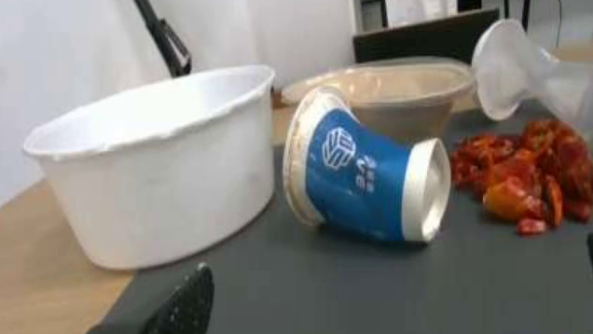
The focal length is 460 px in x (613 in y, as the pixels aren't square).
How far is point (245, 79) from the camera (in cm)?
51.4
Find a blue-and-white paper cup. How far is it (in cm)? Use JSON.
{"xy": [366, 176], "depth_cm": 32.4}
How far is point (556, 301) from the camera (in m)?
0.268
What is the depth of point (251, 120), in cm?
39.9
